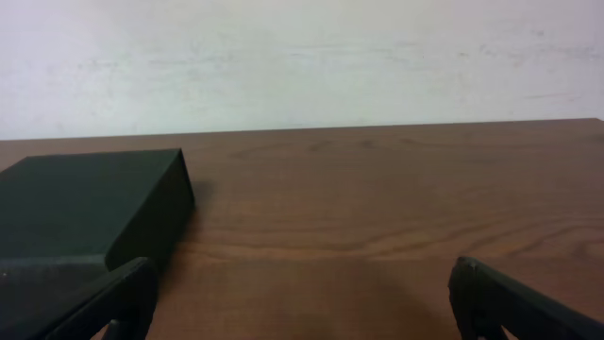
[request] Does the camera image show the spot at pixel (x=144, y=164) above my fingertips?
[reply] yes
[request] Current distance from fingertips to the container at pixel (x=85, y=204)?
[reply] roughly 28.5 centimeters
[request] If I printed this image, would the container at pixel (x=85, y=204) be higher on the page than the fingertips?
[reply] yes
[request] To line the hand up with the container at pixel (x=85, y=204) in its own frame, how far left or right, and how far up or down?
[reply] left: 20.7 centimeters; down: 8.2 centimeters
